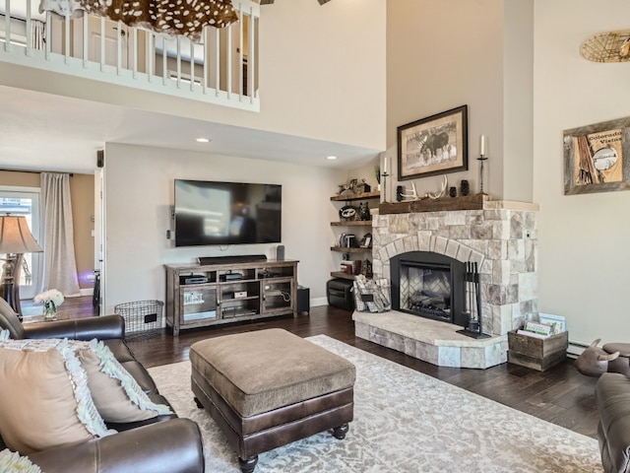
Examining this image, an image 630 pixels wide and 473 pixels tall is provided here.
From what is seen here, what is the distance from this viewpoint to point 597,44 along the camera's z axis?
3.12 metres

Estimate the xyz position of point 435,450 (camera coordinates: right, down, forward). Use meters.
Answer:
(0.68, 1.21, 2.08)

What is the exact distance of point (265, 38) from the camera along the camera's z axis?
3.85 meters

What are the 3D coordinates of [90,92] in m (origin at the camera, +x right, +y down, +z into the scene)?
(-1.83, -1.17, 2.99)

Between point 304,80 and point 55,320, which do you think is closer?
point 55,320

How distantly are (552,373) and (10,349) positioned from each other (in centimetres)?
373

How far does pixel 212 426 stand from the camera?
2348mm

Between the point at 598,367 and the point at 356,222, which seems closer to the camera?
the point at 598,367

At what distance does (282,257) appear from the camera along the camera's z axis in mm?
5527

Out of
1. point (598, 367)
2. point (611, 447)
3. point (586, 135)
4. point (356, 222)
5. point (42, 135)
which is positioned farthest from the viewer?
point (356, 222)

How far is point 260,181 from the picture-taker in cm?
552

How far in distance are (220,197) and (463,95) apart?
3148mm

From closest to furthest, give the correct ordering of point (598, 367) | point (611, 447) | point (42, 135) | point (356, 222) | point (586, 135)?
point (611, 447)
point (598, 367)
point (586, 135)
point (42, 135)
point (356, 222)

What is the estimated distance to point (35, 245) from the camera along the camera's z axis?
3.24 meters

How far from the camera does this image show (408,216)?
4.36 m

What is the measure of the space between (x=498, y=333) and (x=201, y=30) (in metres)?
3.47

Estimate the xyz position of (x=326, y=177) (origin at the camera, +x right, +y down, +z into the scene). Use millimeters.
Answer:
(189, -980, 6152)

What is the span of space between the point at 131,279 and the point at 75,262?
10.7 ft

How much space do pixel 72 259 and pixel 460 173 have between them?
6.83m

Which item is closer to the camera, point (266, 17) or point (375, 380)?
point (375, 380)

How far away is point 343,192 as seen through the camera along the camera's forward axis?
612 cm

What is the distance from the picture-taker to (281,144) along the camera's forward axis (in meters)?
4.46

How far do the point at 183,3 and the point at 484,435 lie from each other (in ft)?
10.0
